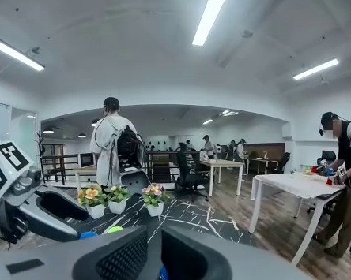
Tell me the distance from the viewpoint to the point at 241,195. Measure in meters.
~2.39 meters
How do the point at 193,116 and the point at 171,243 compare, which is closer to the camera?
the point at 171,243
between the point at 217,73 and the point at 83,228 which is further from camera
the point at 217,73
